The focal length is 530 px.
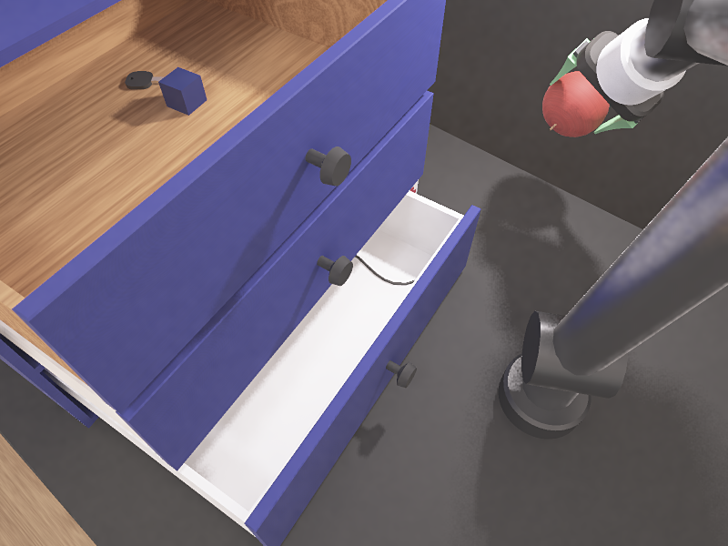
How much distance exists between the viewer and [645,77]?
19.50 inches

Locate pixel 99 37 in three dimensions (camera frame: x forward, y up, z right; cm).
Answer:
(53.6, 23.8, -26.7)

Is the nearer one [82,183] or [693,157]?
[82,183]

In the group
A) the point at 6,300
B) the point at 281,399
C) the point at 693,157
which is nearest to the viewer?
the point at 6,300

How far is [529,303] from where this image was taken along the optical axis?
0.68 meters

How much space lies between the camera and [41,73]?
50.2cm

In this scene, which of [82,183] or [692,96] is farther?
[692,96]

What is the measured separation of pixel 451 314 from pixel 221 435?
308 mm

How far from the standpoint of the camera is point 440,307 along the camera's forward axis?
2.222 ft

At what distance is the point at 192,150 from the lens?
46.2 cm

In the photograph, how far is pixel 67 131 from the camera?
476mm

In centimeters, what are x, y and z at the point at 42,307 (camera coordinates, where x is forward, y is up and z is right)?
(23.8, -1.5, -14.4)

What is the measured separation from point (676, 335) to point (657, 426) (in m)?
0.13

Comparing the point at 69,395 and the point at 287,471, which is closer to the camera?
the point at 287,471

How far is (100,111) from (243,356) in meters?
0.27

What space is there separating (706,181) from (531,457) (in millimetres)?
395

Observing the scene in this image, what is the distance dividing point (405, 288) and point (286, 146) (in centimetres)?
36.2

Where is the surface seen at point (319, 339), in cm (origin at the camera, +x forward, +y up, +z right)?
(63.5, -8.0, -5.3)

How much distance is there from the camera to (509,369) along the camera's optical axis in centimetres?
59.0

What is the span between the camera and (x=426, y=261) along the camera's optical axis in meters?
0.70

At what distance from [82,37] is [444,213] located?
16.62 inches

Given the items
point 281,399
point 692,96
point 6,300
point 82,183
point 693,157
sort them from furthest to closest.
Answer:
point 693,157 → point 692,96 → point 281,399 → point 82,183 → point 6,300

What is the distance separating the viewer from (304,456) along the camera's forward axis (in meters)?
0.45
